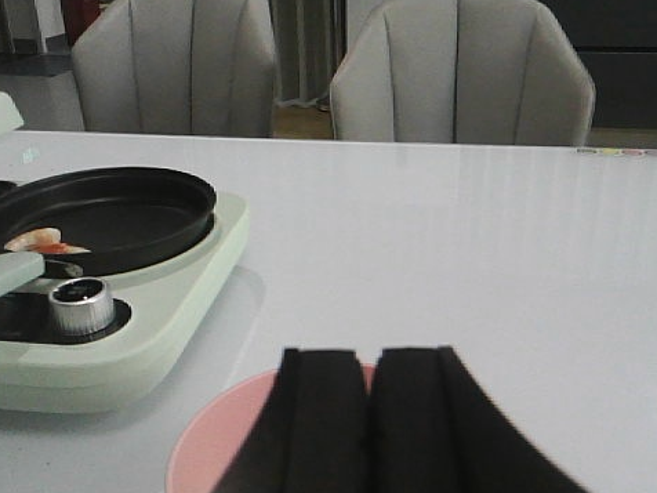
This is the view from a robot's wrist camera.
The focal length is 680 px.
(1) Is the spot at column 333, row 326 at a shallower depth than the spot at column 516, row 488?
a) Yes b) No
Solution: b)
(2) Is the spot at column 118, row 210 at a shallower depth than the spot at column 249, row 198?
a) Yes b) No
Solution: a)
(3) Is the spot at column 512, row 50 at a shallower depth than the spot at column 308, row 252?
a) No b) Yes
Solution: a)
